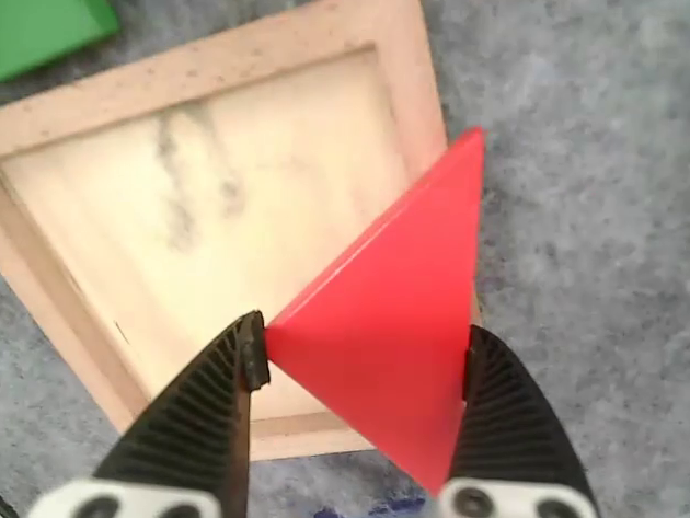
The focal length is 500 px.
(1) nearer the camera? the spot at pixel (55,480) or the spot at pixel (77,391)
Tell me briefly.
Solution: Going with the spot at pixel (77,391).
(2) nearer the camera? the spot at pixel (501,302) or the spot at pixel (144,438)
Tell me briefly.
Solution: Going with the spot at pixel (144,438).
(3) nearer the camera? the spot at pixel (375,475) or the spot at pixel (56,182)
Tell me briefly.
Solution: Going with the spot at pixel (56,182).
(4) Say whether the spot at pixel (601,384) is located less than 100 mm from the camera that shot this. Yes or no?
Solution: No.
